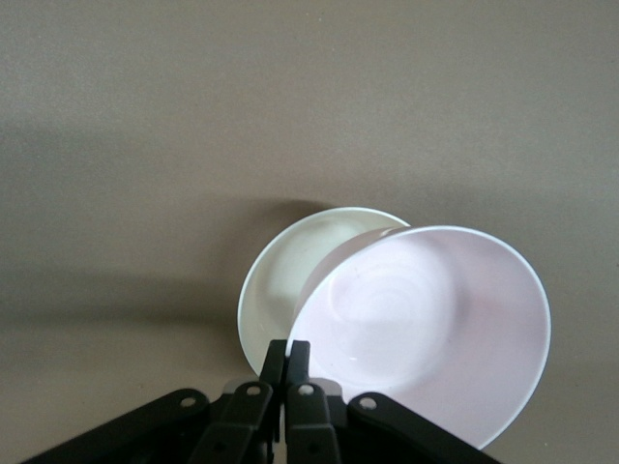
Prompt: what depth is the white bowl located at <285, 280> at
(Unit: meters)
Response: 0.232

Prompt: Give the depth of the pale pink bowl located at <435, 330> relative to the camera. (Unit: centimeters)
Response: 19.6

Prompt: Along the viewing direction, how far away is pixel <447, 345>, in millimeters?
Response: 195

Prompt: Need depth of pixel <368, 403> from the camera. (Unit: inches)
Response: 4.3

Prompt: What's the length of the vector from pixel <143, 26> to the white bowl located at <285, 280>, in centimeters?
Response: 15.9

